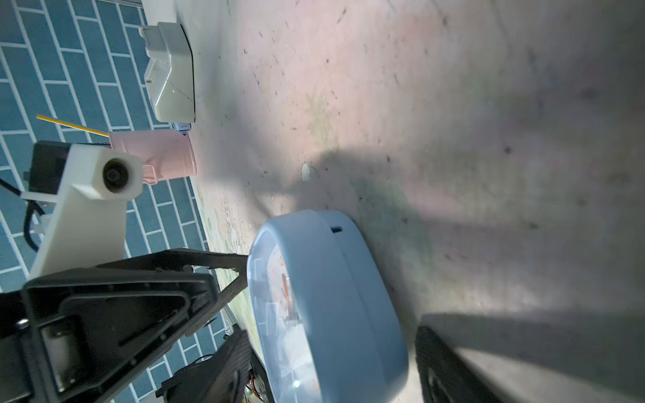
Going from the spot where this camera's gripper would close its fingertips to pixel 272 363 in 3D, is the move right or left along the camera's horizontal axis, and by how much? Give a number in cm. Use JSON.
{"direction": "left", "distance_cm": 3.5}

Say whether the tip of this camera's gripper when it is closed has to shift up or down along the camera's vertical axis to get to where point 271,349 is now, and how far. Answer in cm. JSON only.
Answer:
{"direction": "down", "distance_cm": 3.6}

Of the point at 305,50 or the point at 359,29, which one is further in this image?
the point at 305,50

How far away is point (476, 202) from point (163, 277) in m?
0.17

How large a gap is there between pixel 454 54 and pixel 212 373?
0.372 feet

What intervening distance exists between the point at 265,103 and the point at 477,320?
161 mm

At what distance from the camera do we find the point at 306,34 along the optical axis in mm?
108

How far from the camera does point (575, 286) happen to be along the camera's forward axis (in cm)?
5.5

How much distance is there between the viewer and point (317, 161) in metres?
0.13

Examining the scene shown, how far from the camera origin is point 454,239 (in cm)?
7.6

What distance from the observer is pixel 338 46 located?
3.72 inches

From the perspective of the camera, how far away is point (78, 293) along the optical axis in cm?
12.3

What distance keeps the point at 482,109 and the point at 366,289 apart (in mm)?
70

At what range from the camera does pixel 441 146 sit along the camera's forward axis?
7.2 cm

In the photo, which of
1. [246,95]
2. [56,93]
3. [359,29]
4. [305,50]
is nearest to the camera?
[359,29]

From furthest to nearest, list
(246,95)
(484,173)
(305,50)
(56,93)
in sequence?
(56,93) > (246,95) > (305,50) > (484,173)

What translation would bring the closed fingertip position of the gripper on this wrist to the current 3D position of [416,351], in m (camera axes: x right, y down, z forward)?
(0.038, 0.006, 0.001)

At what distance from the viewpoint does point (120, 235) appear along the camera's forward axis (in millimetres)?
162

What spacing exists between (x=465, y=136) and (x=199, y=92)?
327 mm

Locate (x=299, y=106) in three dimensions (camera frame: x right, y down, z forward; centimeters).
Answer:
(-1.5, -5.3, 12.7)

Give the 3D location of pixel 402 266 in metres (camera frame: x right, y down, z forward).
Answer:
(0.033, 0.023, 0.096)

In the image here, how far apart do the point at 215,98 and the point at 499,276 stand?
282 millimetres

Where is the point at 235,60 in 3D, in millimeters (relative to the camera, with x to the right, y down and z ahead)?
(-71, -110, 180)

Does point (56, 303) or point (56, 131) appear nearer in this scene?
point (56, 303)

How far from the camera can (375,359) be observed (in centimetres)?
8.4

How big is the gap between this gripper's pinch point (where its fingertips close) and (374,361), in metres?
0.02

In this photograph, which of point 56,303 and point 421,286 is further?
point 56,303
